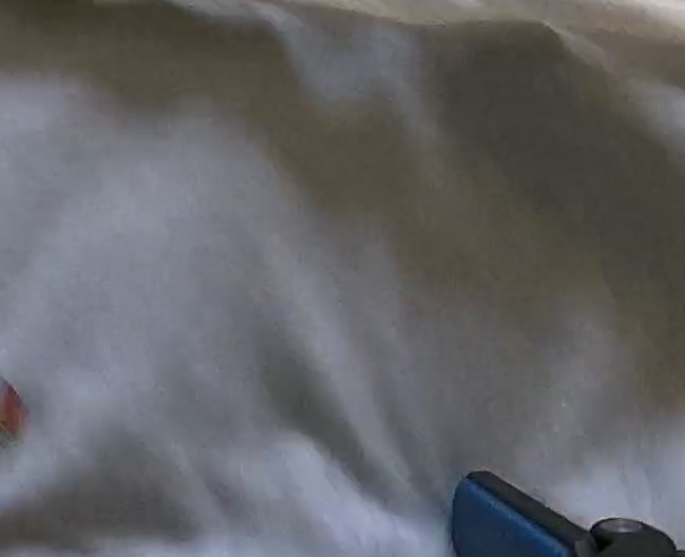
<question>Less than 0.1 metres from the camera: is that where the point at (x=21, y=363) is? (Y/N)</question>
<answer>N</answer>
<question>Less than 0.3 metres from the camera: is that where the point at (x=567, y=352) is? (Y/N)</question>
<answer>Y</answer>
<question>Less than 0.2 metres from the camera: is that where the point at (x=174, y=305) is? (Y/N)</question>
<answer>Y</answer>
<question>Less than 0.3 metres from the camera: is that where the point at (x=506, y=225) is? (Y/N)</question>
<answer>Y</answer>
<question>Less than 0.099 metres from the camera: is that where the point at (x=253, y=230) is? (Y/N)</question>
<answer>N</answer>
<question>Less than 0.35 metres from the camera: is that where the point at (x=380, y=20) is? (Y/N)</question>
<answer>Y</answer>
<question>Camera-to-point at (x=600, y=112) range? A rough figure will do.</question>
<answer>Maybe 0.18 metres.</answer>
